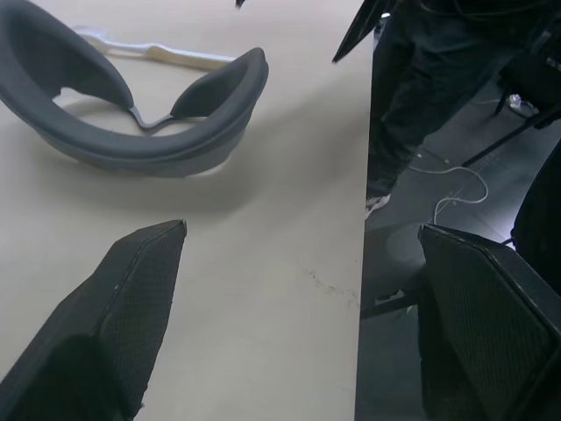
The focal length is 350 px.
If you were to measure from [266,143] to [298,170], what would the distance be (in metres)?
0.037

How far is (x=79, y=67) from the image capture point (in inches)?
9.14

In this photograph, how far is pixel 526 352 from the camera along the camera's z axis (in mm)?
60

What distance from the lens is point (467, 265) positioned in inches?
3.08

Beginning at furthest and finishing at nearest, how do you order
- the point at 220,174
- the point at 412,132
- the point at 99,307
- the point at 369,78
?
the point at 412,132
the point at 369,78
the point at 220,174
the point at 99,307

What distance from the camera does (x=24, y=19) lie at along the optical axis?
0.190 meters

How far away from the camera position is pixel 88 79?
24.4cm

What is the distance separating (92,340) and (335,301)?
0.593 ft

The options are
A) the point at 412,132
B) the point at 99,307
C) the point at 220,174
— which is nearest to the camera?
the point at 99,307

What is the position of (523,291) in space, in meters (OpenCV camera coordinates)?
(0.045, 0.015, 0.064)

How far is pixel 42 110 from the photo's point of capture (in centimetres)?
19.2

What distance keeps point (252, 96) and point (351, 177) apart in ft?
0.395

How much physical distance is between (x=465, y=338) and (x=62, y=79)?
0.271 meters

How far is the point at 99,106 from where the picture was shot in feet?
0.923

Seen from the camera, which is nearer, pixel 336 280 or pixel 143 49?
pixel 336 280

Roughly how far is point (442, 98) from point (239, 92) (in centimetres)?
84.4

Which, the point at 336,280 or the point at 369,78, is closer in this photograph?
the point at 336,280

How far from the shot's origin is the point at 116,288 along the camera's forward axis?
0.205 feet

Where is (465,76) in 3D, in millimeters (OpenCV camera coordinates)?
(459, -335, 847)

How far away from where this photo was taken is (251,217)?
24.5 centimetres

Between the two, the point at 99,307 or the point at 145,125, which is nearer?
the point at 99,307

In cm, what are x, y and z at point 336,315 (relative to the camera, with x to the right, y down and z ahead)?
(3.5, 6.4, 21.4)

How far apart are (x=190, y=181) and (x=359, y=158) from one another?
0.151 metres
